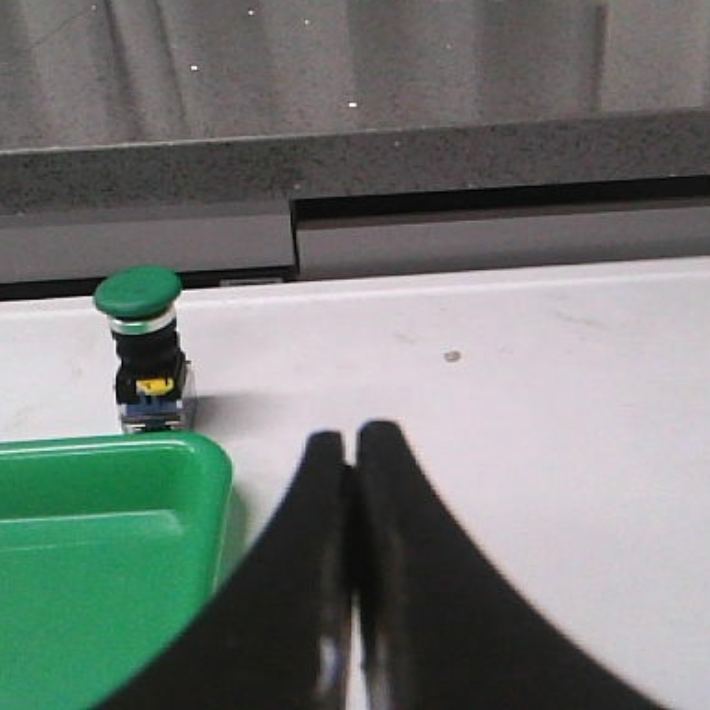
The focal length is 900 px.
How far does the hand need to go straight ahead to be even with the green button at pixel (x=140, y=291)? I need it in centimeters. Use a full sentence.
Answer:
For the fingertips to be even with the green button at pixel (x=140, y=291), the arm must advance 26.8 cm.
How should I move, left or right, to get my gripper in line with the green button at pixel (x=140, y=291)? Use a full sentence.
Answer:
To grasp the green button at pixel (x=140, y=291), the jaws have to slide left.
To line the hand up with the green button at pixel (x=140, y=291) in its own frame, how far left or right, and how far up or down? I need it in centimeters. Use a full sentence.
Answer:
The in-plane displacement from the gripper axis to the green button at pixel (x=140, y=291) amounts to 9.5 cm left and 8.7 cm down.
